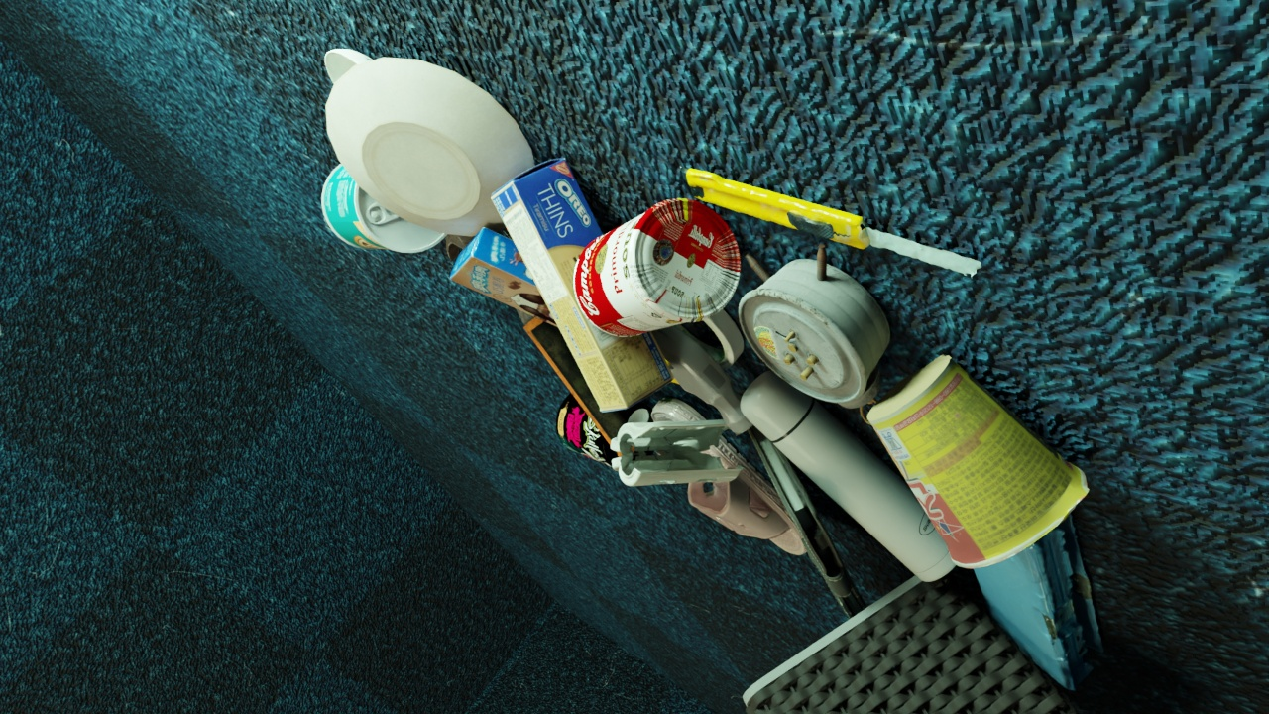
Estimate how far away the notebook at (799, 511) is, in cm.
85.2
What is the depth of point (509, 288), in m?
0.96
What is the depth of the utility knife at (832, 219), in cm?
56.7
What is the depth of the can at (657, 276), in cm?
68.2
